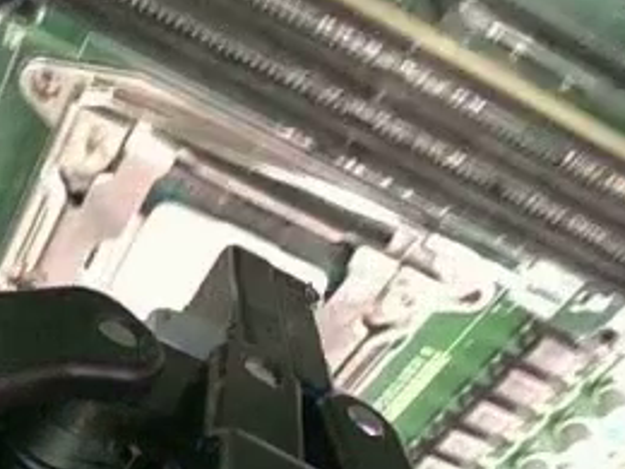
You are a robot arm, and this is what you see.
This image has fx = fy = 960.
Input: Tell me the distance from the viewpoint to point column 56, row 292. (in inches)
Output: 4.3 inches
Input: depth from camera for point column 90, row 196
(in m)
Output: 0.184 meters
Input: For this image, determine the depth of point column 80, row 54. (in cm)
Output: 17.5 centimeters
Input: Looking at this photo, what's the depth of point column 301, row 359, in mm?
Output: 136 millimeters
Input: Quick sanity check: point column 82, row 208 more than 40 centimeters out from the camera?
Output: no
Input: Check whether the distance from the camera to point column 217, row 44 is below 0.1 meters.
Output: no
